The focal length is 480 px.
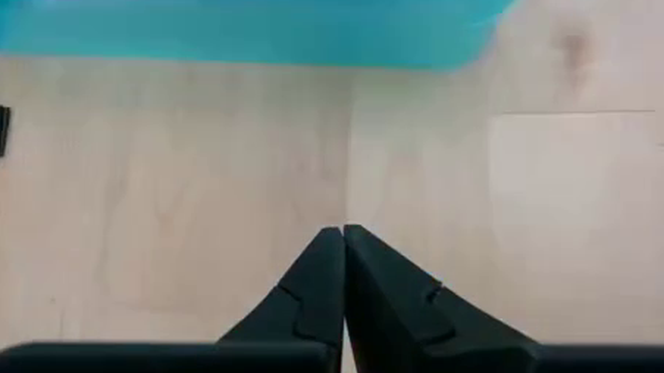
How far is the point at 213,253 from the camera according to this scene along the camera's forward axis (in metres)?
0.18

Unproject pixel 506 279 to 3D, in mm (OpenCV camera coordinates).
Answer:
(52, 28, 150)

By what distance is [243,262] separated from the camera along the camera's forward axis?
173 mm

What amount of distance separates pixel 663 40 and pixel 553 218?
0.06 m

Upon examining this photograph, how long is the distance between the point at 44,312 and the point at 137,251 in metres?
0.05

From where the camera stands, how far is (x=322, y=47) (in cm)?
15.8

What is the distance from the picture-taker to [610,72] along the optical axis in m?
0.15

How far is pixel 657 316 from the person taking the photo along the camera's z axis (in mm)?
139

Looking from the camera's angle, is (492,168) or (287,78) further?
(287,78)

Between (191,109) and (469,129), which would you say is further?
(191,109)

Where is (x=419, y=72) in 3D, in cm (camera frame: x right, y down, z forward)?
(3.0, -4.0, 16.6)

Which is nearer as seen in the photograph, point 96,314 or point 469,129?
point 469,129

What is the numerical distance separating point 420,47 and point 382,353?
0.336 ft

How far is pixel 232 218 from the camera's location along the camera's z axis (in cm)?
17.5

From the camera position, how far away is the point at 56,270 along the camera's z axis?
193 millimetres

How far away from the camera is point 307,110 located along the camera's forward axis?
17.4 centimetres

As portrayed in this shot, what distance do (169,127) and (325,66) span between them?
0.07 meters
